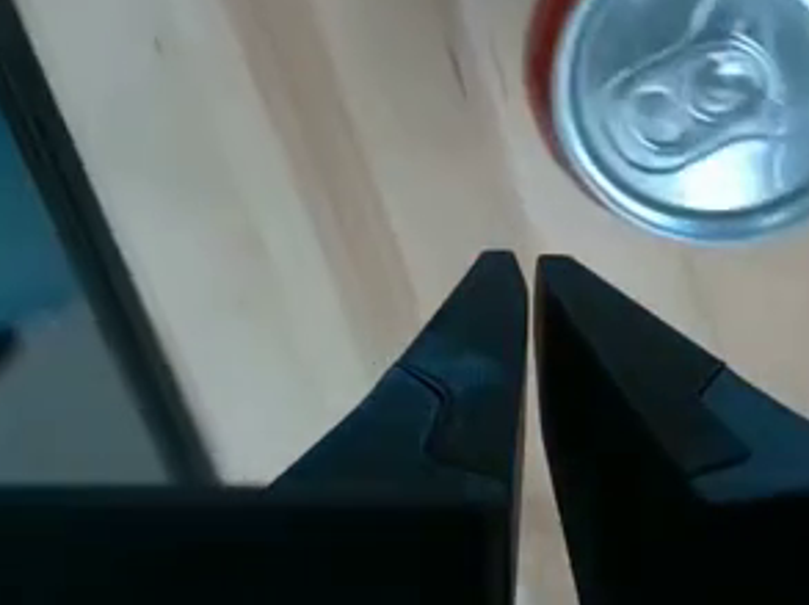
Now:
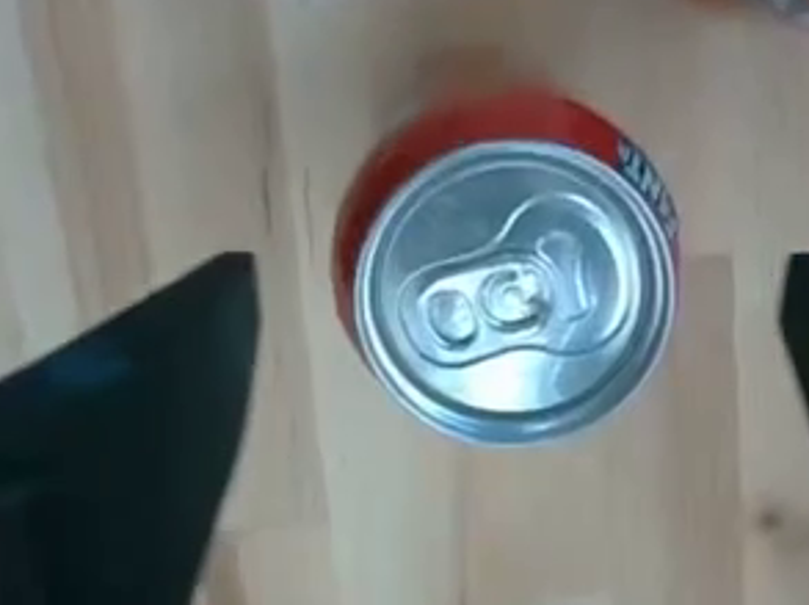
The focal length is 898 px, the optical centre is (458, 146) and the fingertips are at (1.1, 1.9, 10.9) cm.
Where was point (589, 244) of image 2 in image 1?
[792, 16]
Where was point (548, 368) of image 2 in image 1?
[767, 157]
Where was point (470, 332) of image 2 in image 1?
[680, 132]
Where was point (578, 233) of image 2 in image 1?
[778, 7]
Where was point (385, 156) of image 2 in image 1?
out of view
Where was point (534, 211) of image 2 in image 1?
out of view
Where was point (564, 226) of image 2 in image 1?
[762, 3]
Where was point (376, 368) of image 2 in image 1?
[588, 183]
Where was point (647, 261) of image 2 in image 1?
out of view
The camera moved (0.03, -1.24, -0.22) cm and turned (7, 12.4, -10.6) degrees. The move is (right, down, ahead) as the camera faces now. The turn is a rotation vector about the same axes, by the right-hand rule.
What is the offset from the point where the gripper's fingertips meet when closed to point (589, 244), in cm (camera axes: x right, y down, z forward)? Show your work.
In image 1: (792, 16)
Lens distortion: small
Without the rotation = (792, 16) rotated by (-7, -12.4, 10.6) degrees = (591, 173)
Parallax in y = 173 - 244 = -71 px
Pixels from centre = 173 - 146 = 27 px
Depth = (focal length × move down - pixels from centre × move ahead) / parallax = (898 × (-1.24) - 27 × (-0.22)) / (-71) = (-1113.52 - (-5.94)) / (-71) = -1107.58 / (-71) = 15.6 cm
Right of the camera = (x - centre x) × depth / focal length = (589 - 458) × 15.6 / 898 = 2.3 cm
Down from the camera = (y - centre y) × depth / focal length = (244 - 146) × 15.6 / 898 = 1.7 cm
Offset = (right, down, depth) - fingertips = (2.3, 1.7, 15.6) - (1.1, 1.9, 10.9) = (1.2, -0.2, 4.7) cm
Is that point where the fingertips would close? no
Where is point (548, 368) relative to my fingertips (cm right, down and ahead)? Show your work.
In image 1: (767, 157)
Lens distortion: small
Without the rotation = (767, 157) rotated by (-7, -12.4, 10.6) degrees = (548, 301)
Parallax in y = 301 - 368 = -67 px
Pixels from centre = 301 - 146 = 155 px
Depth = (focal length × move down - pixels from centre × move ahead) / parallax = (898 × (-1.24) - 155 × (-0.22)) / (-67) = (-1113.52 - (-34.1)) / (-67) = -1079.42 / (-67) = 16.1 cm
Right of the camera = (x - centre x) × depth / focal length = (548 - 458) × 16.1 / 898 = 1.6 cm
Down from the camera = (y - centre y) × depth / focal length = (368 - 146) × 16.1 / 898 = 4.0 cm
Offset = (right, down, depth) - fingertips = (1.6, 4.0, 16.1) - (1.1, 1.9, 10.9) = (0.5, 2.1, 5.2) cm
Is that point where the fingertips would close? no
